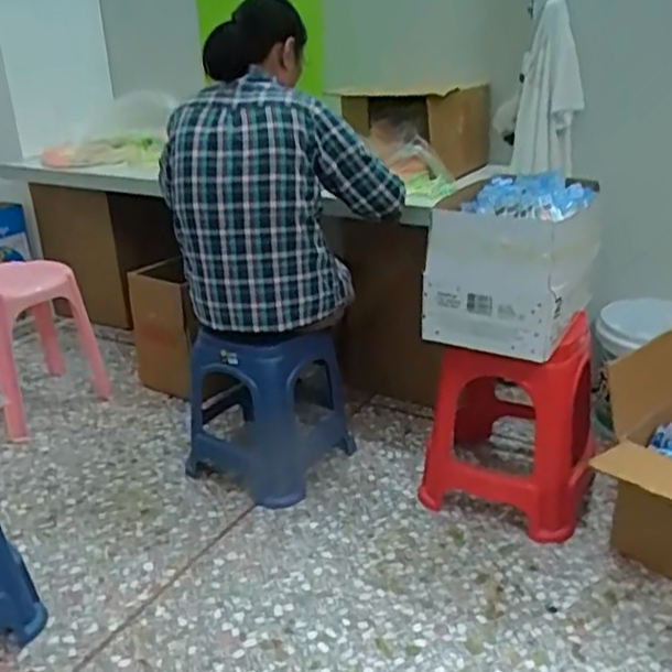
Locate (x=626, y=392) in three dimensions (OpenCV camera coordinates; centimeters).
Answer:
(63.9, 12.5, 157.0)

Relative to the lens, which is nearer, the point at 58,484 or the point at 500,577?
the point at 500,577

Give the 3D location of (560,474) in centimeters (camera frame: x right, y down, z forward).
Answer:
(50.9, 31.4, 162.0)

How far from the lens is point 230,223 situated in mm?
1530

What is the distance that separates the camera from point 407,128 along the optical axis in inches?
81.11

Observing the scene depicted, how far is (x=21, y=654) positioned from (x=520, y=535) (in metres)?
1.077

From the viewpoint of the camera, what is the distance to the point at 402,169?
2.060 meters

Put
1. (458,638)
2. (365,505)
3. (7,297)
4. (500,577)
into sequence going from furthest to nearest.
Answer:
1. (7,297)
2. (365,505)
3. (500,577)
4. (458,638)

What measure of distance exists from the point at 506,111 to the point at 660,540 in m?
1.265

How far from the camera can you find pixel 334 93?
217.5 cm

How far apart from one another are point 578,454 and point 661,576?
302mm

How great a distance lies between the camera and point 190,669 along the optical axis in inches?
52.31

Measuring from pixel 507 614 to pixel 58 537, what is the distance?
40.87 inches

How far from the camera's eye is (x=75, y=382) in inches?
93.27

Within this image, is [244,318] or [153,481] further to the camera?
[153,481]

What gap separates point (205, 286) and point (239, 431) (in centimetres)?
58.0

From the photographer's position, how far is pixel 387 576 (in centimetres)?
153.5

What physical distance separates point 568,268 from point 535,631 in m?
0.714

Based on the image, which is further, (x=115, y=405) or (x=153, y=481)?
(x=115, y=405)

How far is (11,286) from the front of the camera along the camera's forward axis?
83.32 inches

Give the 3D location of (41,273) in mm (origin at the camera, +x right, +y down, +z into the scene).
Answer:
(-875, -185, 2117)

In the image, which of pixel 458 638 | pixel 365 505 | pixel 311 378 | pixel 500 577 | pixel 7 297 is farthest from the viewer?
pixel 311 378

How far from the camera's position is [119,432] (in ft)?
7.052
